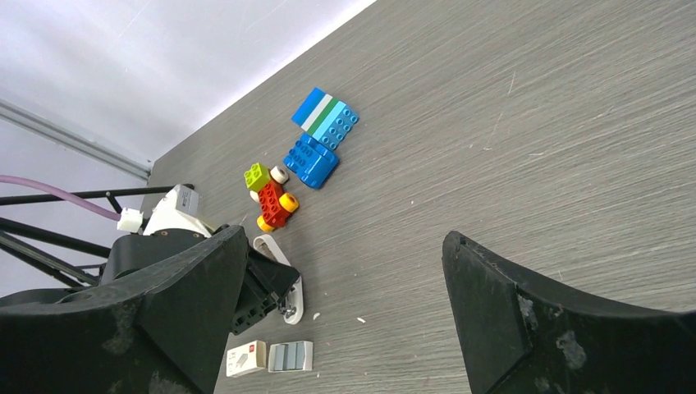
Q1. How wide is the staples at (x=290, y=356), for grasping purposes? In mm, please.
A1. Approximately 30 mm

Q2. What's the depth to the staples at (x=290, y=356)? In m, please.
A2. Approximately 0.393 m

